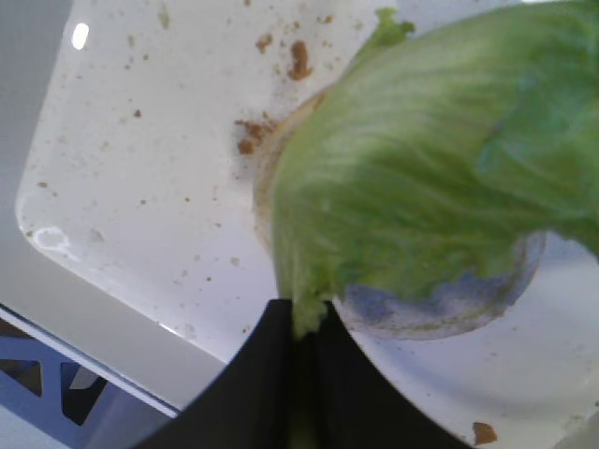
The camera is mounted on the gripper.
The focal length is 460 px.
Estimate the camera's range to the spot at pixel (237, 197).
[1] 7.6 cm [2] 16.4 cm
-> 2
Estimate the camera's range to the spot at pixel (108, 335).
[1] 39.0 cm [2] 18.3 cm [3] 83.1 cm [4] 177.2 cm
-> 2
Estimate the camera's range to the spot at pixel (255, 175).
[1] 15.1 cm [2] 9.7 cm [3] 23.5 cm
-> 1
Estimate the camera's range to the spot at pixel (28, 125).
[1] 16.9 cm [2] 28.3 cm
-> 1
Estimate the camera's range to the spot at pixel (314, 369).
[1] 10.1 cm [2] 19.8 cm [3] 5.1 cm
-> 1
